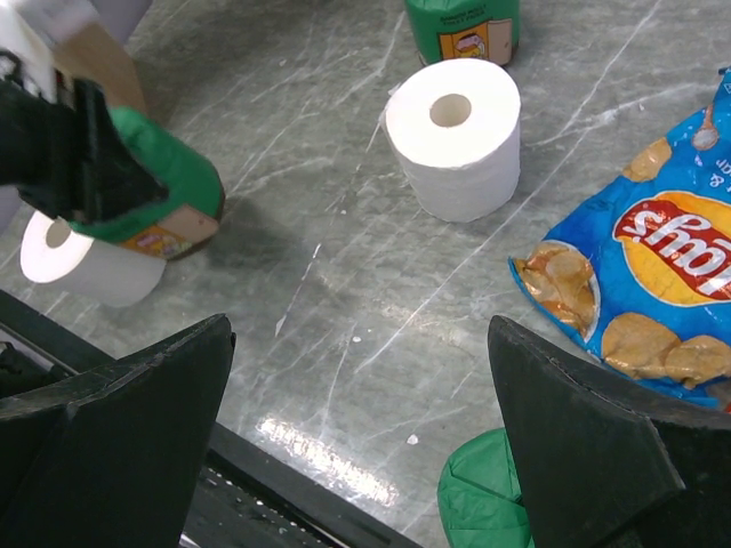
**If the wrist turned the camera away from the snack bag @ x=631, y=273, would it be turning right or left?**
left

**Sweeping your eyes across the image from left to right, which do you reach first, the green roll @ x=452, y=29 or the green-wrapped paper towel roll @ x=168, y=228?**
the green-wrapped paper towel roll

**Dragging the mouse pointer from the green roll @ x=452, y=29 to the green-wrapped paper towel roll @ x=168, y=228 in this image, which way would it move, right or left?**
left

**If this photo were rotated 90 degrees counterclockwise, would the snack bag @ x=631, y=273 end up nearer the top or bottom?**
top

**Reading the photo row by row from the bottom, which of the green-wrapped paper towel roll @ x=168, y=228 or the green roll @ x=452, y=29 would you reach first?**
the green-wrapped paper towel roll

